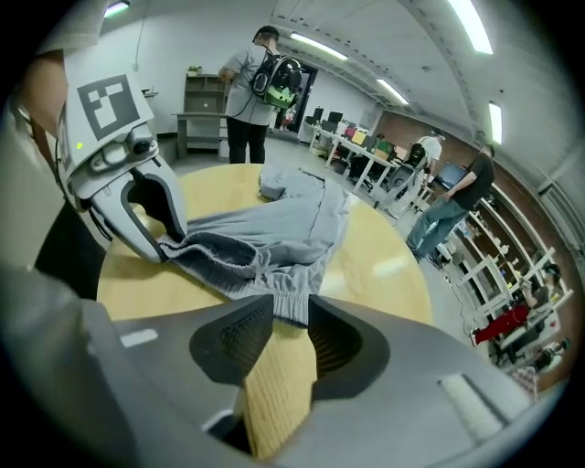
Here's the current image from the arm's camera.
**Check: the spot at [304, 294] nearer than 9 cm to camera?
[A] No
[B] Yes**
A

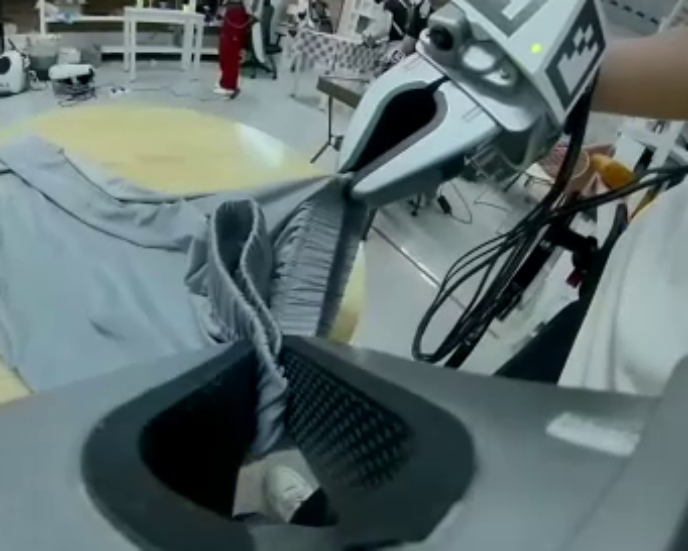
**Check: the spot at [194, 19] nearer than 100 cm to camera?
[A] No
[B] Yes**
A

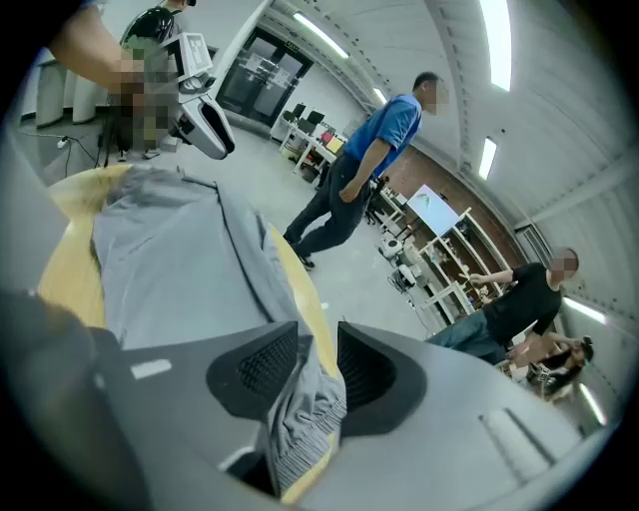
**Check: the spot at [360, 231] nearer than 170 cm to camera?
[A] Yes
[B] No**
B

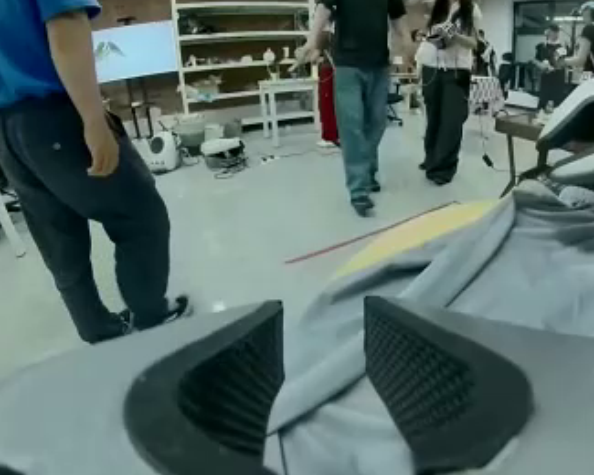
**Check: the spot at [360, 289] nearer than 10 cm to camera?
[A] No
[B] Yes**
A

